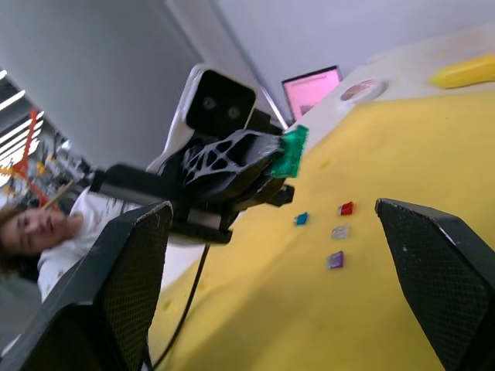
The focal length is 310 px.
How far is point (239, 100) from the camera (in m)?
0.207
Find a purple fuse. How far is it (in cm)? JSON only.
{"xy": [336, 259], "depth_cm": 30.0}
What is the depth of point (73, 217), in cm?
100.0
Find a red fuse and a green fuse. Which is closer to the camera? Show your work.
Red fuse: at (346, 209), depth ≈ 35.1 cm
Green fuse: at (286, 166), depth ≈ 11.2 cm
Compare the depths: 11.2 < 35.1
Answer: green fuse
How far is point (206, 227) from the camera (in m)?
0.175
